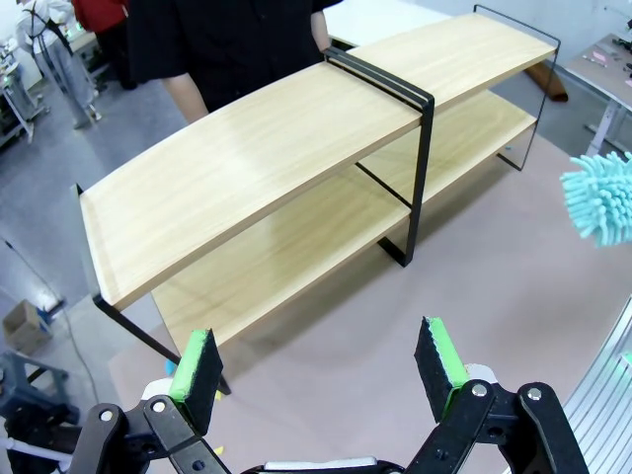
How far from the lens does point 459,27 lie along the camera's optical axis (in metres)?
0.542

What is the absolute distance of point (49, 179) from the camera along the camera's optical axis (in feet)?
8.602

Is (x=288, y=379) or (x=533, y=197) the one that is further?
(x=533, y=197)

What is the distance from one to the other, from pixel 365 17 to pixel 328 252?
1.380 meters

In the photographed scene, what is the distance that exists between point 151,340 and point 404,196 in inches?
16.59

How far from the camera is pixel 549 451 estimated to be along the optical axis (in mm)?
64

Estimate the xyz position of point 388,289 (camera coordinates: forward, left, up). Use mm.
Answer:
(644, -133, -87)

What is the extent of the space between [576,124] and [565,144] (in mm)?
327

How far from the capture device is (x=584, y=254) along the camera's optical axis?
0.619 meters

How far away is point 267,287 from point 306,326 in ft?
0.536

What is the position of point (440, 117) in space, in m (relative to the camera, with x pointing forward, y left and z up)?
(0.665, -0.253, 0.253)

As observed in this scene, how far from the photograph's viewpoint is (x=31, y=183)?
8.720 feet

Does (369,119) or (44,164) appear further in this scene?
(44,164)

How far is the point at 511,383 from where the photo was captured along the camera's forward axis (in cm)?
51.0

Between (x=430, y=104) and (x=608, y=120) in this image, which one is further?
(x=608, y=120)

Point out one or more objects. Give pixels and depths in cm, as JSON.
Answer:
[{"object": "shelves", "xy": [257, 158], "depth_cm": 38.0}]

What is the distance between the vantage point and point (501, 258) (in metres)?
0.646

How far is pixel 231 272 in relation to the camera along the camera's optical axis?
1.693 feet
